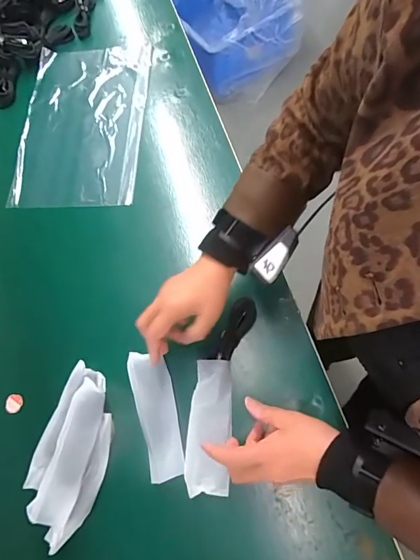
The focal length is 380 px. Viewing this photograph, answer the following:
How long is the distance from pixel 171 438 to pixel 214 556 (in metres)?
0.223

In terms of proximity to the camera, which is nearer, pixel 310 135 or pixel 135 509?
pixel 310 135

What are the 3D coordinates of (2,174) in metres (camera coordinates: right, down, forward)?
(-0.415, -0.211, 0.755)

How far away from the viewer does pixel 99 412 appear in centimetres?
48.0

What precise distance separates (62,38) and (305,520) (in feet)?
2.992

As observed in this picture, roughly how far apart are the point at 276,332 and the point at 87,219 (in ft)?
1.157

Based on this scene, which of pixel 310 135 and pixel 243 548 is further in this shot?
pixel 243 548

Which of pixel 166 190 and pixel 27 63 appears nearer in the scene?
pixel 166 190

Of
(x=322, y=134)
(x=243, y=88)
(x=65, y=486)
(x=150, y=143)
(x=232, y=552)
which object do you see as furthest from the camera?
(x=243, y=88)

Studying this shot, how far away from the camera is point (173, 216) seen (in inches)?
23.46

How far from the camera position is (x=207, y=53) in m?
1.393

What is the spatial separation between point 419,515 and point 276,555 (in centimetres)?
30.1

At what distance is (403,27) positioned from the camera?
0.622 ft

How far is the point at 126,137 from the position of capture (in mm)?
663

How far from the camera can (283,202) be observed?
408 millimetres

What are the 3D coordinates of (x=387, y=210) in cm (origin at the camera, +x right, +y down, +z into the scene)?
(10.0, -3.9, 21.4)

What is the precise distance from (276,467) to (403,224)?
288 mm

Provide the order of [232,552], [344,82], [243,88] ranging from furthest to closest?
1. [243,88]
2. [232,552]
3. [344,82]

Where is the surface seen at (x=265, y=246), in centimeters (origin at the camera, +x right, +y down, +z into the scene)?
(6.4, -3.9, 43.5)

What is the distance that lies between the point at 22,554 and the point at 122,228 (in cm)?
47.6

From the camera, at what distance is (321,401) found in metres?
0.478

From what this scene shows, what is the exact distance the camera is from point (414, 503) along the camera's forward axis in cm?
32.0

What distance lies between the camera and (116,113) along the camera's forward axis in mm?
683
